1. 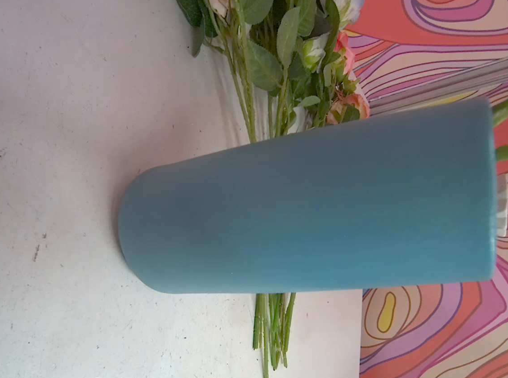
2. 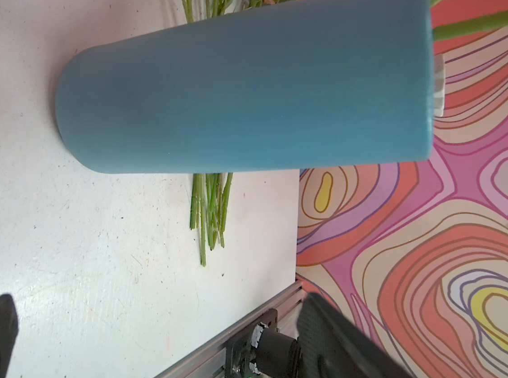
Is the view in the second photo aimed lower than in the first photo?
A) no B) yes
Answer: B
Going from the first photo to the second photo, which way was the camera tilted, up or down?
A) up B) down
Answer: B
